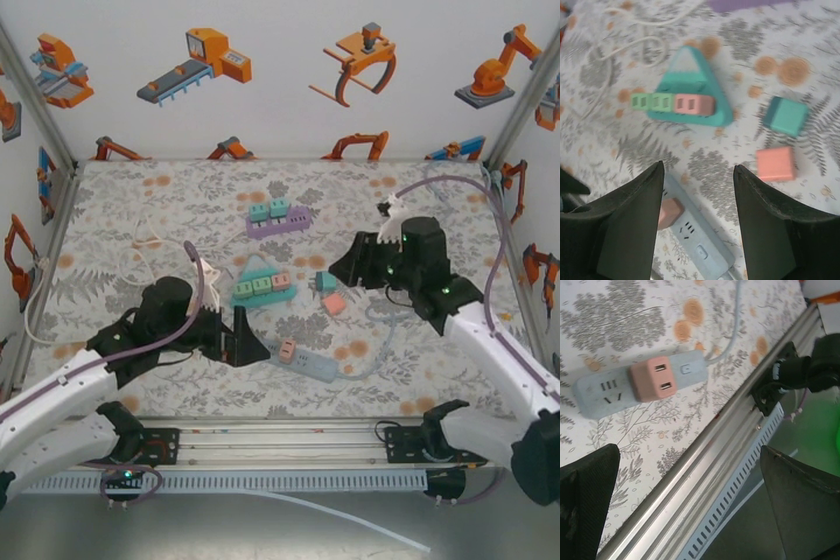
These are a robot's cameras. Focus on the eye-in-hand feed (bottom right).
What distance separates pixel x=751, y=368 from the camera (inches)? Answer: 17.4 in
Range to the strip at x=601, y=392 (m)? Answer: 0.224 m
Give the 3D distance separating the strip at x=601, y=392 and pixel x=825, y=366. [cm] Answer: 34.7 cm
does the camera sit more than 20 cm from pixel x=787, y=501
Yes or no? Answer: no
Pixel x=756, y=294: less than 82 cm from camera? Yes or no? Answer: yes
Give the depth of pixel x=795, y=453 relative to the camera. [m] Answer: 0.553 m
